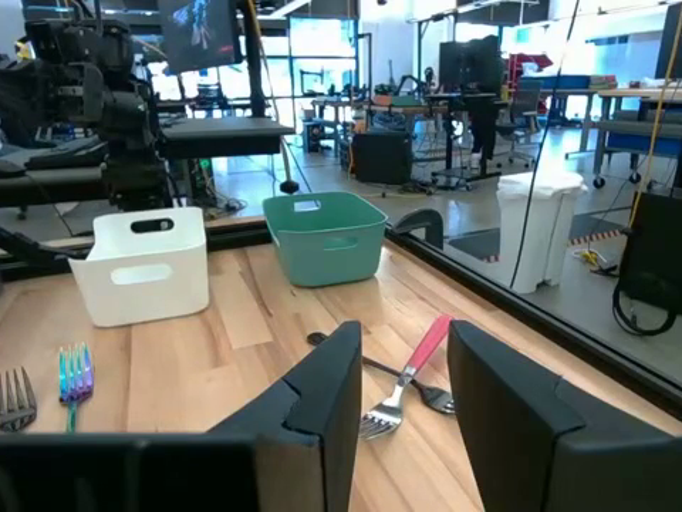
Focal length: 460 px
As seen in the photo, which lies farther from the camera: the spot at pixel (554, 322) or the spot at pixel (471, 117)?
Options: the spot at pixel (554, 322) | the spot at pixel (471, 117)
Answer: the spot at pixel (471, 117)
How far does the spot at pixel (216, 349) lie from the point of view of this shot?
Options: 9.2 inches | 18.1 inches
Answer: 18.1 inches
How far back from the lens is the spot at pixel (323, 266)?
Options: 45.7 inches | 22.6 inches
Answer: 22.6 inches
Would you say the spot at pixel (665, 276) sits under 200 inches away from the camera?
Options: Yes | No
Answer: Yes
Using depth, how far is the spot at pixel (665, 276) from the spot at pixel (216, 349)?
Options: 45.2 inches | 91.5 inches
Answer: 91.5 inches
